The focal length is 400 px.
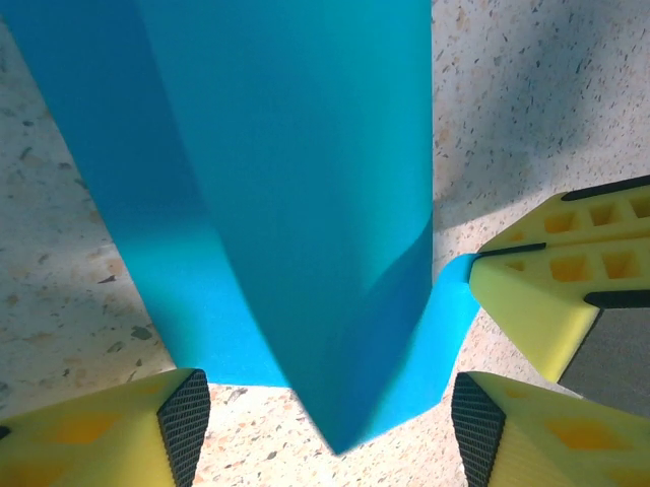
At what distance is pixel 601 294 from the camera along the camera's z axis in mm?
100

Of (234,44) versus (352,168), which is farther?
(352,168)

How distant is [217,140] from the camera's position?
0.281ft

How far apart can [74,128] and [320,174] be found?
0.056 meters

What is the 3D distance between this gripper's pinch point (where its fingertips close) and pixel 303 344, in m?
0.032

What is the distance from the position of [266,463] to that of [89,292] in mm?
91

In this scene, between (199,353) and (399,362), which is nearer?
(199,353)

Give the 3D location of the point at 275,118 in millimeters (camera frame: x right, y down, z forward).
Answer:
(-11, -29, 92)

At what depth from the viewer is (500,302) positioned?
4.98 inches

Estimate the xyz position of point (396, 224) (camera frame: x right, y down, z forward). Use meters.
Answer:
(0.023, -0.006, 0.130)

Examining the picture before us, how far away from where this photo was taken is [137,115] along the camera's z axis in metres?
0.075

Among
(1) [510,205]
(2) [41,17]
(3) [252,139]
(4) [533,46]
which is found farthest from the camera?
(1) [510,205]

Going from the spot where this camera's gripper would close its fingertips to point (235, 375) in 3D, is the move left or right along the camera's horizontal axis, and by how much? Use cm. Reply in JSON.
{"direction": "left", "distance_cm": 2.7}

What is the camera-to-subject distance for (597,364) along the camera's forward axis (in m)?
0.109

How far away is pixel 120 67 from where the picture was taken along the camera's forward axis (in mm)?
70

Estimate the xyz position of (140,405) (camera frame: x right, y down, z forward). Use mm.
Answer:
(-33, 29, 70)

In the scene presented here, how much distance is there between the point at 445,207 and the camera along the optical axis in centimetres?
14.6

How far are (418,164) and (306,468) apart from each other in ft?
0.400

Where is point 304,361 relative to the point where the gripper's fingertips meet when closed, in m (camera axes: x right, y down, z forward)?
(-0.008, 0.004, 0.034)

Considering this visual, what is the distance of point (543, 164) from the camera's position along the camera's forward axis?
18.1 cm

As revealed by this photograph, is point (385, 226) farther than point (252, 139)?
Yes

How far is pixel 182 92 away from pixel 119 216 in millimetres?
28

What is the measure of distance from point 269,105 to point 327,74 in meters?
0.017

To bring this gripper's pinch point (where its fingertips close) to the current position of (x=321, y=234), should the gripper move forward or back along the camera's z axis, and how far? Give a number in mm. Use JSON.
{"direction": "forward", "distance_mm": 19}

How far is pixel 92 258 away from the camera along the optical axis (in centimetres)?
7.9

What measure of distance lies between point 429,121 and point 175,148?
0.257ft

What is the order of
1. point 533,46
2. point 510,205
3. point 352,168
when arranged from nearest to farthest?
point 352,168, point 533,46, point 510,205
